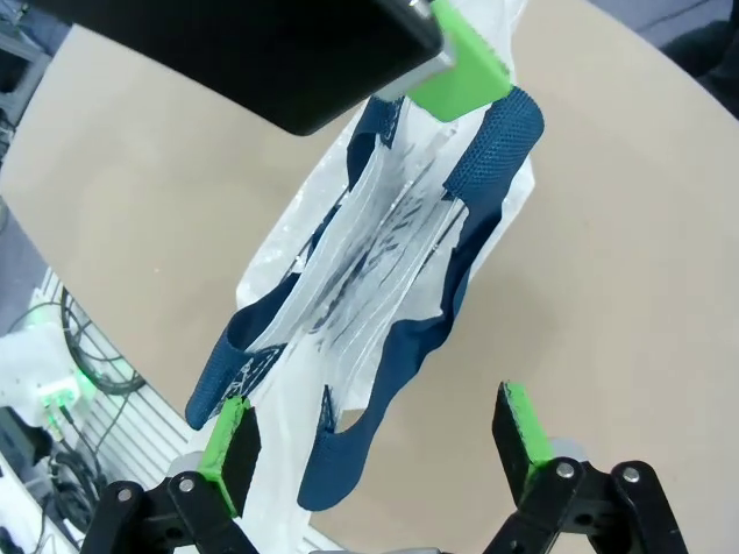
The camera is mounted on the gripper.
The spot at pixel 113,61 lies at roughly 42.4 cm from the camera.
From the spot at pixel 527,85 to the spot at pixel 113,61 it is 49.5 cm.
Seen from the camera, the spot at pixel 527,85 lies at a depth of 31.5 cm.
Going straight from the spot at pixel 659,194 to the spot at pixel 137,73 covers 57.1 cm.
Between the spot at pixel 137,73 and the spot at pixel 62,512, the greater distance from the camera belongs to the spot at pixel 62,512.
In the real scene, the spot at pixel 62,512 and the spot at pixel 644,516 are separated by 103.4 cm, point to point.
The distance from the camera to the spot at pixel 644,516 is 6.4 cm.
The estimated depth of the spot at pixel 659,194 from the camera is 29.4 cm.
